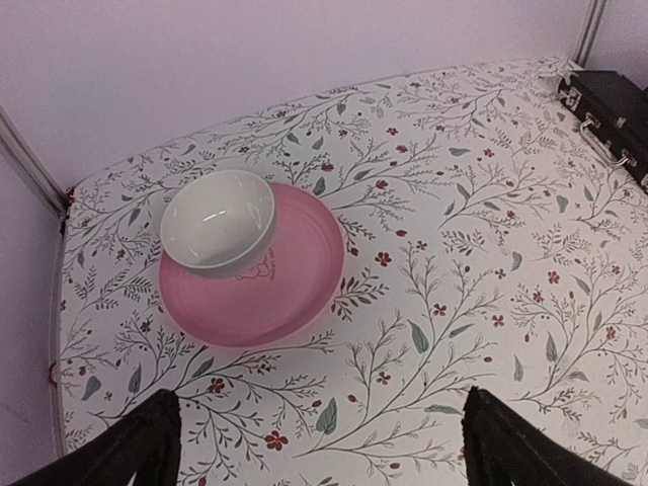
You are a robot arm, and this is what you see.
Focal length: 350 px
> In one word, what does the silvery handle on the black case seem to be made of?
Metal
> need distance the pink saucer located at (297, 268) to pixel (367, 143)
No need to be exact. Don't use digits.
Two hundred thirteen millimetres.
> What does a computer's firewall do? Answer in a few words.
Filters network traffic
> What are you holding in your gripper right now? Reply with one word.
Nothing
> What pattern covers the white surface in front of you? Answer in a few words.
Red flowers and leafy sprigs
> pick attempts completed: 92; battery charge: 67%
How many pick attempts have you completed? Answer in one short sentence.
I have completed 92 pick attempts.
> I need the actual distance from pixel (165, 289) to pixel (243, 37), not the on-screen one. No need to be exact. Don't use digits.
Three hundred forty-nine millimetres.
